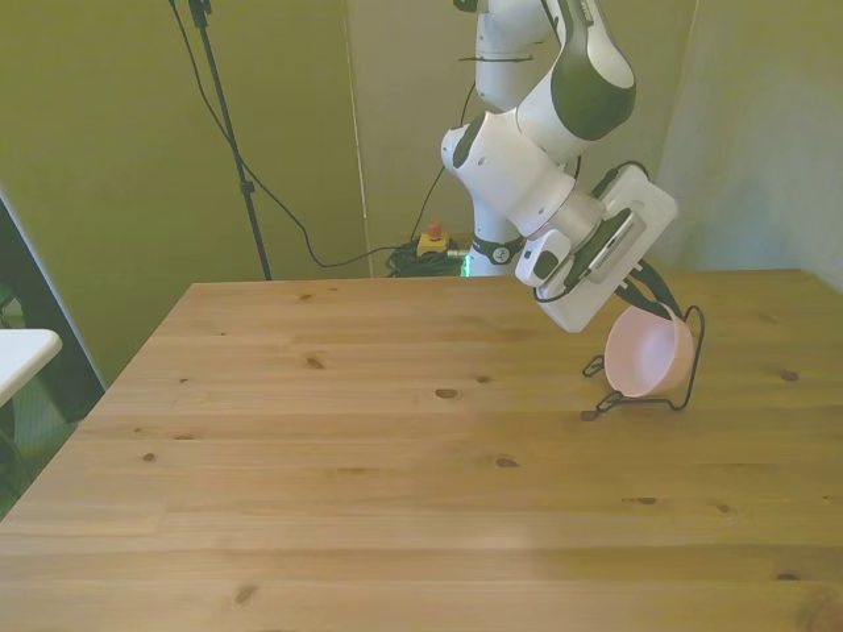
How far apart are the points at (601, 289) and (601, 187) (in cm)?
11.9
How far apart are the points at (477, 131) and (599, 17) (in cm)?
20.0
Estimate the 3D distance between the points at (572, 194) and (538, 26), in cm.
27.0
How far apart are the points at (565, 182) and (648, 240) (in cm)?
12.6
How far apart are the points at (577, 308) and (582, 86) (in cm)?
24.4
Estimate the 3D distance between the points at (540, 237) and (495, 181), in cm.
8.4
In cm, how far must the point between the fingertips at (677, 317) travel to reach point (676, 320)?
1.3
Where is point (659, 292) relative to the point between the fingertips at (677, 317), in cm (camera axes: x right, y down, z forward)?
-3.2, -3.0, -1.9
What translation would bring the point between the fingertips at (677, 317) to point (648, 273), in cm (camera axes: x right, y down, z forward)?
-4.7, -5.4, -2.4
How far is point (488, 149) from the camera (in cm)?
56.2
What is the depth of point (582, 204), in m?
0.580
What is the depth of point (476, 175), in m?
0.576
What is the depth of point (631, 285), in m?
0.629
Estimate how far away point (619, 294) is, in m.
0.631
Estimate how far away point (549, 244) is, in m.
0.588
